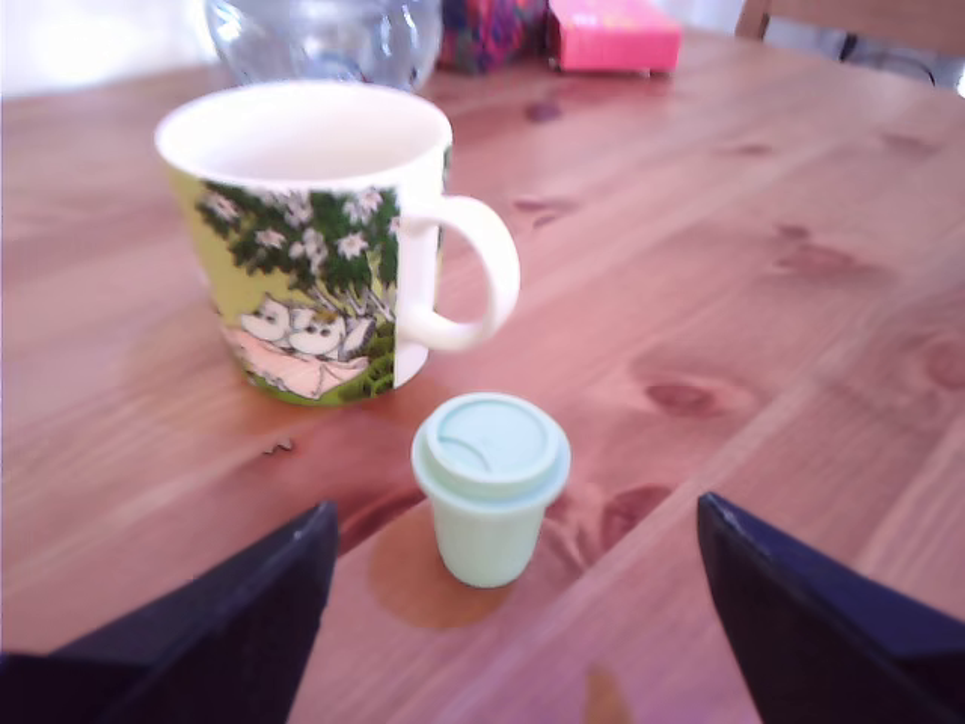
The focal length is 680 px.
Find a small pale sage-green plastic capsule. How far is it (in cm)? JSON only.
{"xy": [490, 509], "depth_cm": 14.3}
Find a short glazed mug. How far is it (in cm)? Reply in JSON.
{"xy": [320, 243], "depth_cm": 17.9}
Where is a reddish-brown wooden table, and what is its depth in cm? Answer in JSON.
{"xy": [784, 302], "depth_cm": 28.3}
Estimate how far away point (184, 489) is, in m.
0.193
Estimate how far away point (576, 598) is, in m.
0.171
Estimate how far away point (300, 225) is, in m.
0.175
